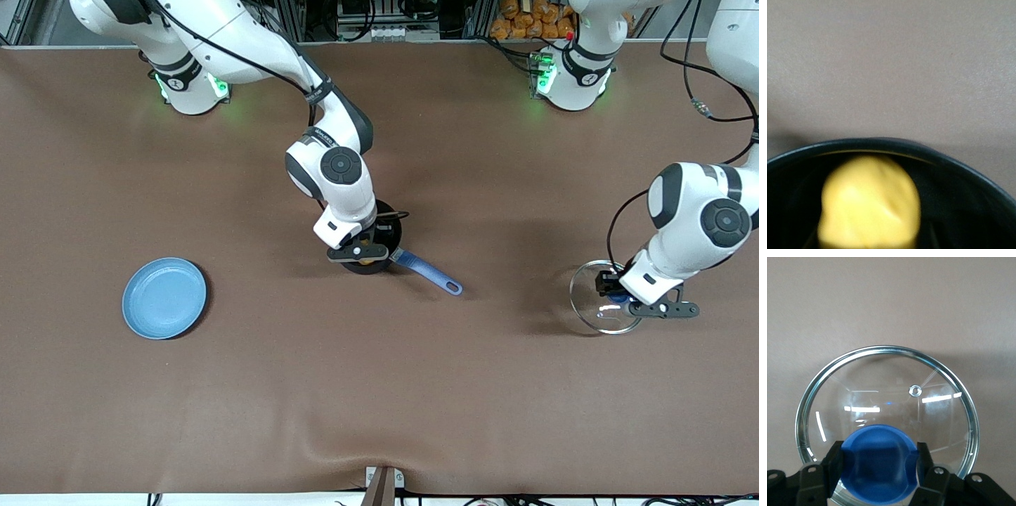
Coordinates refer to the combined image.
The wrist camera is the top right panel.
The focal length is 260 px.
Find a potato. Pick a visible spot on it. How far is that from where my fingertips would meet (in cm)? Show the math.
Where the fingertips would meet: pixel (875, 232), depth ≈ 16.4 cm
Potato: pixel (869, 228), depth ≈ 13.0 cm
Forward = object depth - fingertip depth = 13.0 - 16.4 = -3.4 cm
Right of the fingertips ≈ -0.1 cm
Down from the fingertips ≈ -1.5 cm
Distance = sqrt(forward^2 + right^2 + down^2) = sqrt((-3.4)^2 + (-0.1)^2 + (-1.5)^2) = 3.7 cm
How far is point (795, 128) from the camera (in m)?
0.187
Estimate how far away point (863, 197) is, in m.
0.130
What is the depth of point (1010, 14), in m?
0.171
